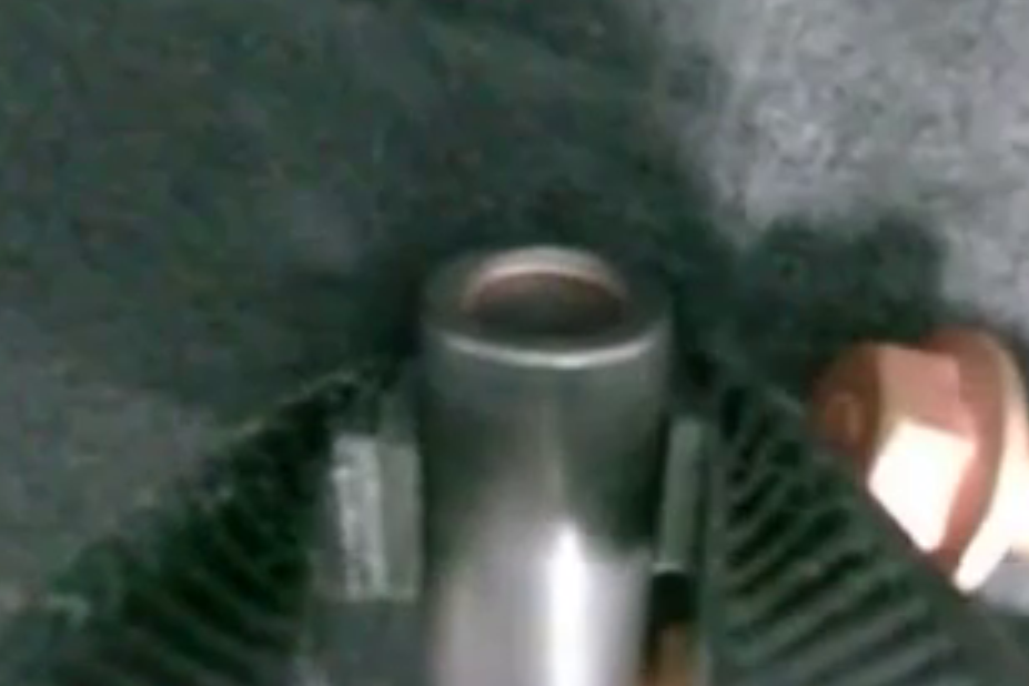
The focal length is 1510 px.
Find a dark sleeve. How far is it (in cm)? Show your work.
Pixel: (541, 507)
Edge pixels: (421, 498), (664, 490)
Size in the image = sqrt((664 - 421)^2 + (498 - 490)^2) = 243 px
Physical size: about 2.0 cm
Depth = focal length * physical size / size in the image = 1510 * 2.0 / 243 = 12.4 cm
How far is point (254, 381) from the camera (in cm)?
14.2
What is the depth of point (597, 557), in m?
0.122
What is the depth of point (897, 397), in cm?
12.9
